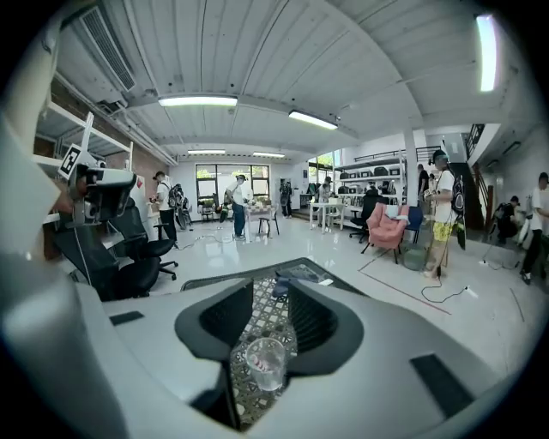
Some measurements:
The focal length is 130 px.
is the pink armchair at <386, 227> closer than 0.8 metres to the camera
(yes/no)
No.

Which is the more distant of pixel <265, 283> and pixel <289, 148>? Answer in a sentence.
My answer is pixel <289, 148>.

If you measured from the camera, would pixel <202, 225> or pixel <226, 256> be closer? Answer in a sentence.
Pixel <226, 256> is closer to the camera.

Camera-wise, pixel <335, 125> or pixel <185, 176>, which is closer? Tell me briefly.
Pixel <335, 125>, by the look of it.

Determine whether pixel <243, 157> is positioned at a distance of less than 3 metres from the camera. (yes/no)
No.

